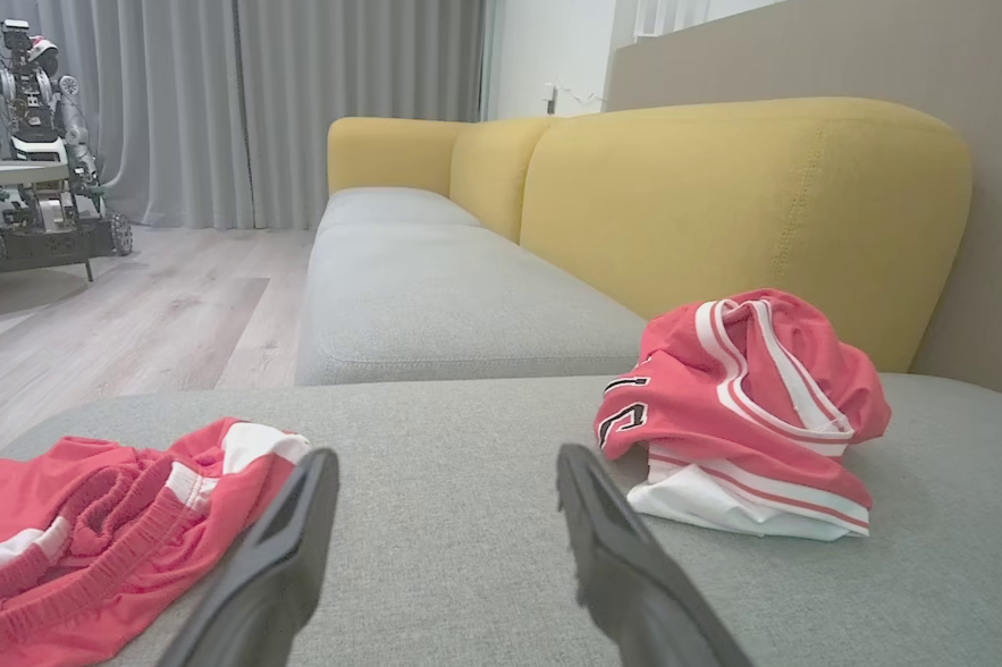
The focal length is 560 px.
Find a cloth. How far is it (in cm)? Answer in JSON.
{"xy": [748, 398], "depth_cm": 36.4}
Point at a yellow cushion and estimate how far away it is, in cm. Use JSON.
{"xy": [698, 202], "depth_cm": 83.8}
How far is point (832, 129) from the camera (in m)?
0.663
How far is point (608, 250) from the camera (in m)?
1.128
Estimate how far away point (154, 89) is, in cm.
323.6
